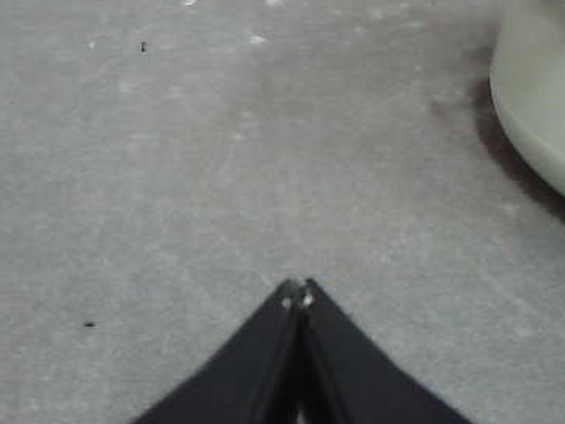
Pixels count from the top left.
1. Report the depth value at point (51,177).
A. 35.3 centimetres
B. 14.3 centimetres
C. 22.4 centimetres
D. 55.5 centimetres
A.
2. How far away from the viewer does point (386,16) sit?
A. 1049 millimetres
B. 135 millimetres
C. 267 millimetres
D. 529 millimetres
D.
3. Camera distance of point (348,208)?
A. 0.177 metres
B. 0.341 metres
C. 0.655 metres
B.
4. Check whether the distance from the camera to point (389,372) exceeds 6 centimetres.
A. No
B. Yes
B.
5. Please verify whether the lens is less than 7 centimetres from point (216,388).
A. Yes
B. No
B.
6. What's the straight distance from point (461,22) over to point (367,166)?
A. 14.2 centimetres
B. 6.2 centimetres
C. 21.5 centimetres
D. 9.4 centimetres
C.
